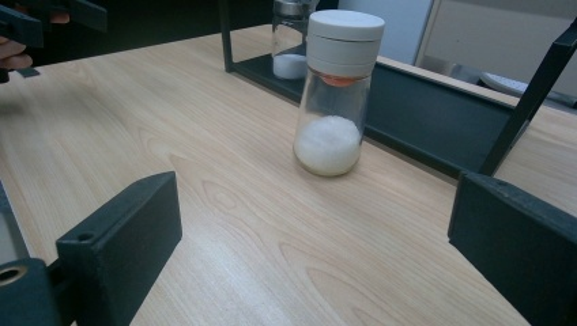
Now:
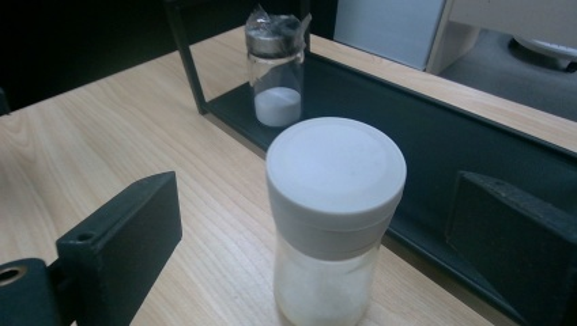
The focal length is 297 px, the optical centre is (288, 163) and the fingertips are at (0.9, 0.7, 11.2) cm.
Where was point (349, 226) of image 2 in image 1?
[357, 36]
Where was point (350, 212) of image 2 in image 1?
[357, 26]
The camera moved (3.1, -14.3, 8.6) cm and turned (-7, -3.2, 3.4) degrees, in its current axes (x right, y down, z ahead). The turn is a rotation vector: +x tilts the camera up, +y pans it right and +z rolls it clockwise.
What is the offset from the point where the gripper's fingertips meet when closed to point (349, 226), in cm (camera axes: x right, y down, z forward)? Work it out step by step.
In image 1: (357, 36)
Lens distortion: small
Corrected for the turn = (357, 36) rotated by (7, 3.2, -3.4) degrees = (370, -17)
Disparity in y = -17 - 226 = -243 px
Pixels from centre = -17 - 163 = -180 px
Depth = (focal length · move down - pixels from centre · move ahead) / disparity = (297 · (-14.3) - (-180) · 8.6) / (-243) = (-4247.1 - (-1548)) / (-243) = -2699.1 / (-243) = 11.1 cm
Right of the camera = (x - centre x) · depth / focal length = (349 - 288) · 11.1 / 297 = 2.3 cm
Down from the camera = (y - centre y) · depth / focal length = (226 - 163) · 11.1 / 297 = 2.4 cm
Offset = (right, down, depth) - fingertips = (2.3, 2.4, 11.1) - (0.9, 0.7, 11.2) = (1.4, 1.7, -0.1) cm
If I closed now, would that point be between the fingertips? maybe
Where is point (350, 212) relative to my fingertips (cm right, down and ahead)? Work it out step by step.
In image 1: (357, 26)
Lens distortion: small
Corrected for the turn = (357, 26) rotated by (7, 3.2, -3.4) degrees = (370, -28)
Disparity in y = -28 - 212 = -240 px
Pixels from centre = -28 - 163 = -191 px
Depth = (focal length · move down - pixels from centre · move ahead) / disparity = (297 · (-14.3) - (-191) · 8.6) / (-240) = (-4247.1 - (-1642.6)) / (-240) = -2604.5 / (-240) = 10.9 cm
Right of the camera = (x - centre x) · depth / focal length = (350 - 288) · 10.9 / 297 = 2.3 cm
Down from the camera = (y - centre y) · depth / focal length = (212 - 163) · 10.9 / 297 = 1.8 cm
Offset = (right, down, depth) - fingertips = (2.3, 1.8, 10.9) - (0.9, 0.7, 11.2) = (1.4, 1.1, -0.3) cm
If I closed now, would that point be between the fingertips? yes
